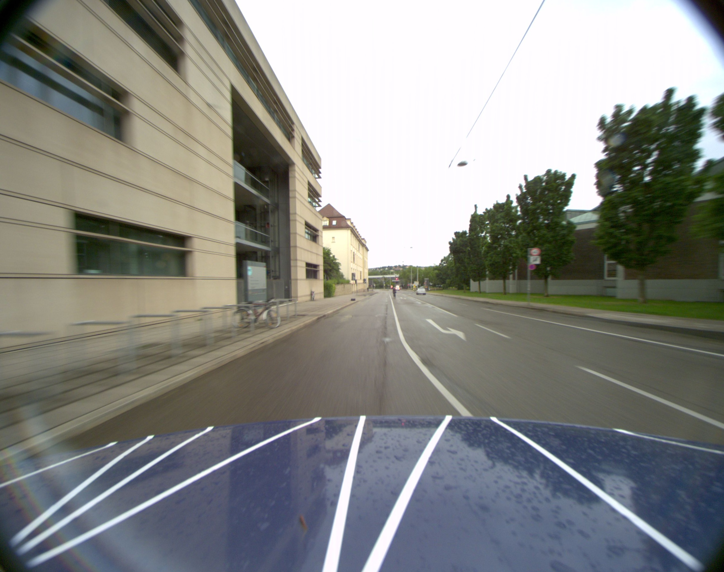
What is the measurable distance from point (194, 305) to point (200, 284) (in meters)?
0.99

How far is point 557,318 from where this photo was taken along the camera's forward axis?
43.6ft

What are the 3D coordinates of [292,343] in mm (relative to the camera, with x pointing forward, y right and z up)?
(7736, -2167, -1676)

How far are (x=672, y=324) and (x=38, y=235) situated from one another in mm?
21502

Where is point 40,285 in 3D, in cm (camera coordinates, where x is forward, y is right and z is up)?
(606, -769, 9)

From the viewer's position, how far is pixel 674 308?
48.6ft

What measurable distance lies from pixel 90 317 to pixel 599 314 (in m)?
21.7

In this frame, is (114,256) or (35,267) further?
(114,256)

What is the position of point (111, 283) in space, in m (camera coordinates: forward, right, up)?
(7.94, -7.88, 0.17)

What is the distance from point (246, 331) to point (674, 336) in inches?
574

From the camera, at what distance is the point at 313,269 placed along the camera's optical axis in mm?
28849

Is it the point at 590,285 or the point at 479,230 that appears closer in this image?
the point at 590,285

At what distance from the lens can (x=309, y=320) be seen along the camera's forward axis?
38.8 ft

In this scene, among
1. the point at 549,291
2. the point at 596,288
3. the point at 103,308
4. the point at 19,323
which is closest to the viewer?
the point at 19,323

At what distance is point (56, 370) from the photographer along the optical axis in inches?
193

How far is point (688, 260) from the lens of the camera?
66.8 ft

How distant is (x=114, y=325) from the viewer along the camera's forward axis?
7700 mm

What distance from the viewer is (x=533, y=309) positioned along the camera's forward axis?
1841 cm

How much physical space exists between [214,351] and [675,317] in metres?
19.5

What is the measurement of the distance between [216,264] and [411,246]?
106ft

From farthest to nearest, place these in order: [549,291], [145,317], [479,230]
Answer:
1. [479,230]
2. [549,291]
3. [145,317]

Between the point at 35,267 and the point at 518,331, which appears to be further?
the point at 518,331

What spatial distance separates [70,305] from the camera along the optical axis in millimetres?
6674
